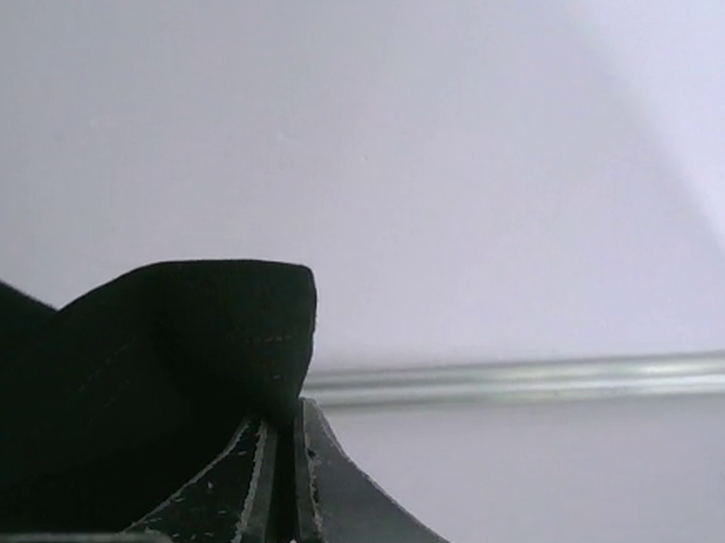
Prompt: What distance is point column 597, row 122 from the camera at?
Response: Depth: 484mm.

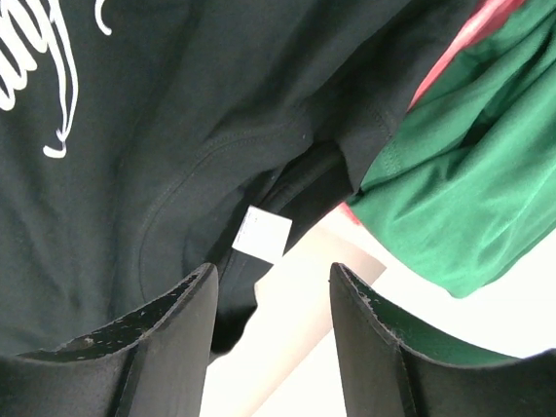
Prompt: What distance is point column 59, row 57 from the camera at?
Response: Depth: 134mm.

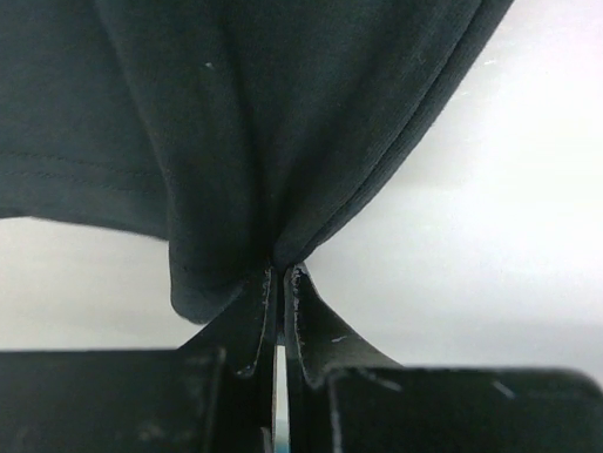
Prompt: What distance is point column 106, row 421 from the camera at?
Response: Depth: 31mm.

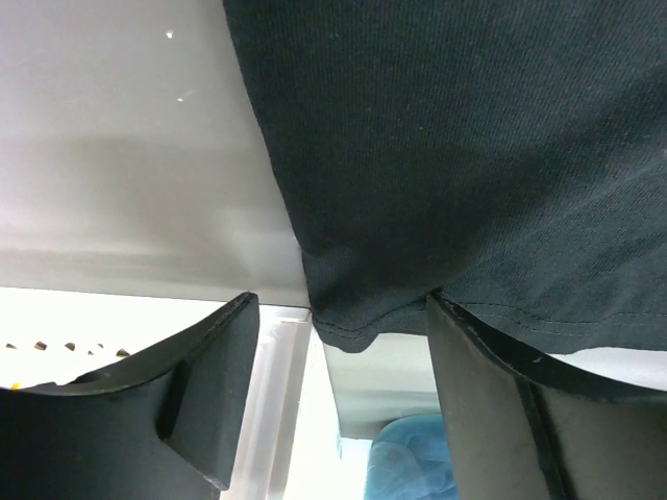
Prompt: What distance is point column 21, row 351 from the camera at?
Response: Depth: 223mm.

